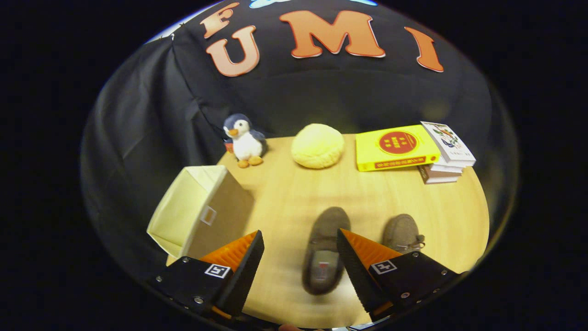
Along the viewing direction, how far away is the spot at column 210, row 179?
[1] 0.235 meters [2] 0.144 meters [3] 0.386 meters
3
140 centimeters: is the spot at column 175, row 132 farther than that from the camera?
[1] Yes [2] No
2
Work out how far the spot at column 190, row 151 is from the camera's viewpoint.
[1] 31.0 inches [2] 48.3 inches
1
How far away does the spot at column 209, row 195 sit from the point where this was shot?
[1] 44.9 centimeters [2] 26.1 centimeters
2
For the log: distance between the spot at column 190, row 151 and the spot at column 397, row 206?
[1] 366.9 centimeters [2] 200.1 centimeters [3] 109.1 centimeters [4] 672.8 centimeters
3
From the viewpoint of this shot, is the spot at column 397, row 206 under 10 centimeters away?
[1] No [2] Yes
1
